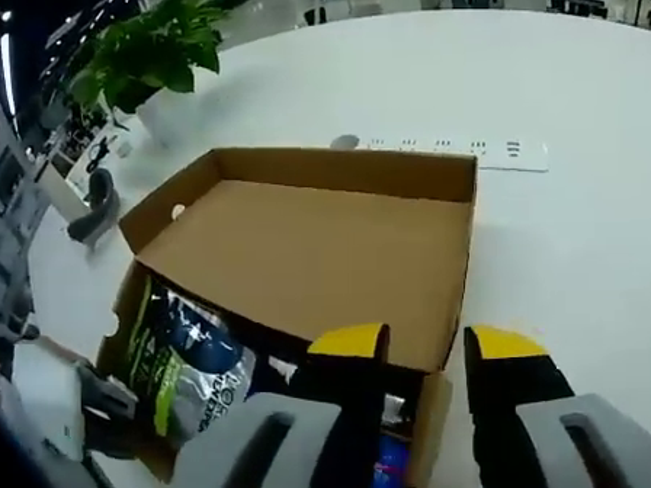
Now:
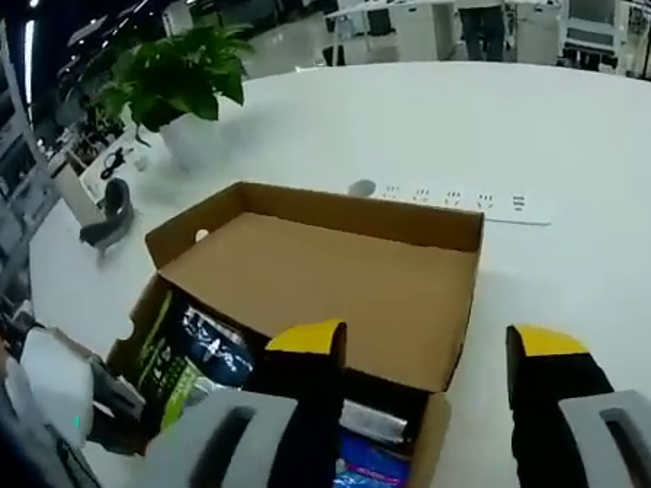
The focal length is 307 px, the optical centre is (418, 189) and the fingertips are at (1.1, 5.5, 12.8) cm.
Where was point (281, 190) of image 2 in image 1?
[258, 152]
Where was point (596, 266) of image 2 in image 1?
[598, 215]
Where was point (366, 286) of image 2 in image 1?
[349, 250]
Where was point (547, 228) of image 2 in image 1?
[543, 175]
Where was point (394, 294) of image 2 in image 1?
[379, 256]
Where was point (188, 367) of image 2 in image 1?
[173, 357]
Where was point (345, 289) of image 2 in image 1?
[330, 255]
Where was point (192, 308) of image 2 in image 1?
[171, 292]
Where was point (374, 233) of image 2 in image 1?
[359, 188]
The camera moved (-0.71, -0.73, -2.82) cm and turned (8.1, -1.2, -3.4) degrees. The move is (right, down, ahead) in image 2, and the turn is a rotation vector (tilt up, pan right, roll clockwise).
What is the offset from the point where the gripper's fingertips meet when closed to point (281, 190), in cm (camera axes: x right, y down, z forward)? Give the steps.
Match in image 1: (258, 152)
Lens distortion: too large to triangulate
Estimated depth ≈ 32.1 cm
Right of the camera ≈ -15.5 cm
Down from the camera ≈ 0.2 cm
Offset = (right, down, depth) - fingertips = (-15.5, 0.2, 32.1) - (1.1, 5.5, 12.8) = (-16.6, -5.3, 19.3) cm
Is that point where the fingertips would close? no
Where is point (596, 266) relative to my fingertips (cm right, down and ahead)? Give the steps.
Match in image 1: (598, 215)
Lens distortion: too large to triangulate
Estimated depth ≈ 28.6 cm
Right of the camera ≈ 19.4 cm
Down from the camera ≈ 8.4 cm
Offset = (right, down, depth) - fingertips = (19.4, 8.4, 28.6) - (1.1, 5.5, 12.8) = (18.3, 2.9, 15.8) cm
Is that point where the fingertips would close? no
